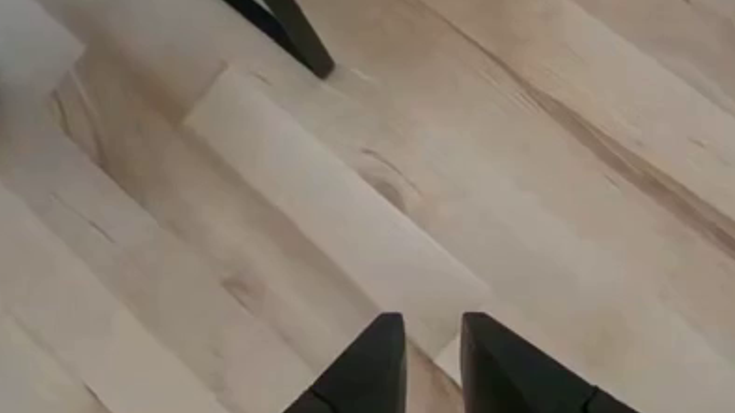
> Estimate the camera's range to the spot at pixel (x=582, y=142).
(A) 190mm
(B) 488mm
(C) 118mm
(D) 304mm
(D)
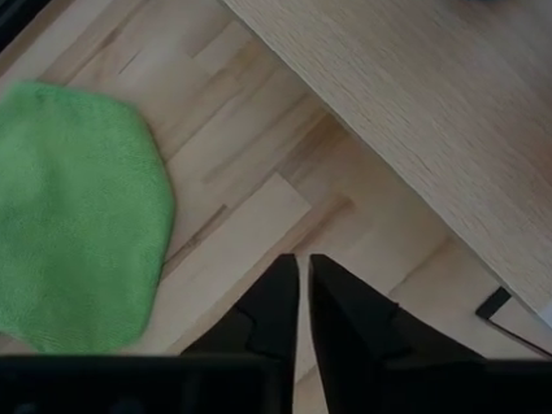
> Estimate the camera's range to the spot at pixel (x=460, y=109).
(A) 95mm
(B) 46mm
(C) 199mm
(C)
